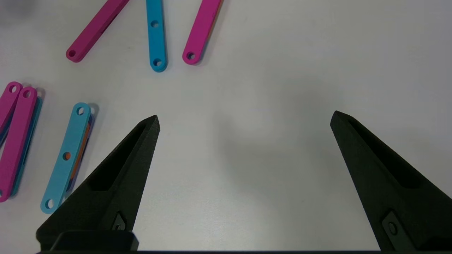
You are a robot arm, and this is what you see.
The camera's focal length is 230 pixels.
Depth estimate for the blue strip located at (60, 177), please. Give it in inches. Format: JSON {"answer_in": 9.3}
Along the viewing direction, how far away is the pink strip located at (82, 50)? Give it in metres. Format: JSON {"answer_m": 0.269}
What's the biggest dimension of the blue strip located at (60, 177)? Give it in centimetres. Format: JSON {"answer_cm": 11.7}
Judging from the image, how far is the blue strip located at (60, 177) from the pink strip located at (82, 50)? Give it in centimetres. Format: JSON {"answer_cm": 14.7}
